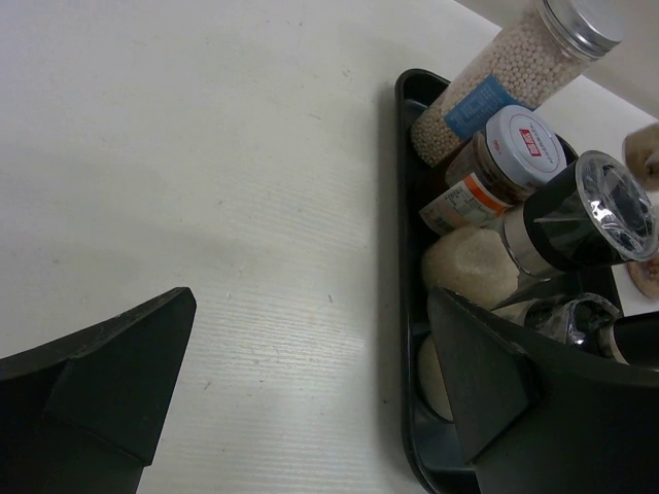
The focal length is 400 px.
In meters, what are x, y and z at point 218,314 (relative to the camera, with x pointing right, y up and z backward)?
(-0.059, -0.035, -0.229)

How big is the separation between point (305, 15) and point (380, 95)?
0.323 ft

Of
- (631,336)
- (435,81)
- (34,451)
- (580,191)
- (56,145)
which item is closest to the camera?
(34,451)

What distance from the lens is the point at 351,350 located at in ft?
0.84

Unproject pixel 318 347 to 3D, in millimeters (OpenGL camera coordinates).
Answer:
(-2, -58, -247)

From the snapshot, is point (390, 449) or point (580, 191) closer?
point (580, 191)

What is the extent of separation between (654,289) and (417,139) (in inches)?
12.48

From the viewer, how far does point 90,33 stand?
260 mm

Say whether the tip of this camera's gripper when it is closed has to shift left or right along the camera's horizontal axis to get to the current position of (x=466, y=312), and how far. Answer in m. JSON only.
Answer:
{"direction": "right", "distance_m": 0.045}

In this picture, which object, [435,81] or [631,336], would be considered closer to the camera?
[631,336]

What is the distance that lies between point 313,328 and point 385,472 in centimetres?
9.5

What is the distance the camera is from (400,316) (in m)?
0.26

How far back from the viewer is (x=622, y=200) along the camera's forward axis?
0.664 ft

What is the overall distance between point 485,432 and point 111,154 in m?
0.24

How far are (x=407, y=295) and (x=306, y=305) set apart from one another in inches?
2.61

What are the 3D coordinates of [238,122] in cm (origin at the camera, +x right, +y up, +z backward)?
(-5.9, 9.2, -28.4)

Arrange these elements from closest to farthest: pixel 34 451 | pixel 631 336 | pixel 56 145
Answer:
pixel 34 451 → pixel 631 336 → pixel 56 145

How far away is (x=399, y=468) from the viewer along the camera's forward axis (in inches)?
9.45

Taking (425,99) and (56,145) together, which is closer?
(56,145)

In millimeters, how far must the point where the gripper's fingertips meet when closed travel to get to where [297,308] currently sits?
103

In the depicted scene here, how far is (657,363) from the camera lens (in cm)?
16.6

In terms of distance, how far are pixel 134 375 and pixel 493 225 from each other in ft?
0.74

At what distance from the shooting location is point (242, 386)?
0.720ft

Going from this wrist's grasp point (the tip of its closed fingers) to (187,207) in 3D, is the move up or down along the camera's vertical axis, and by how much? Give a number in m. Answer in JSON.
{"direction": "up", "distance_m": 0.044}

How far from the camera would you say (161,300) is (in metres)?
0.13

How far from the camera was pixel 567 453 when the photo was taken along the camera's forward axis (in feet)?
0.21

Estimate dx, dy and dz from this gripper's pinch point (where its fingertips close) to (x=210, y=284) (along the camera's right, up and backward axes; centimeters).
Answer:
(-6.0, -0.2, -8.3)
